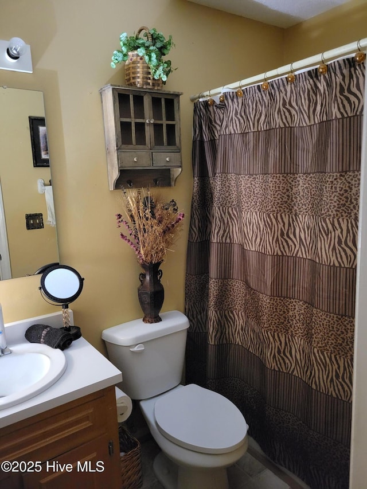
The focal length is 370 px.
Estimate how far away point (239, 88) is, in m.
1.786
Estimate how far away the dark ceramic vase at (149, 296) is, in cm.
191.2
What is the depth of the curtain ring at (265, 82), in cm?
166.1
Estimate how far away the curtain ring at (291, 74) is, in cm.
158.1
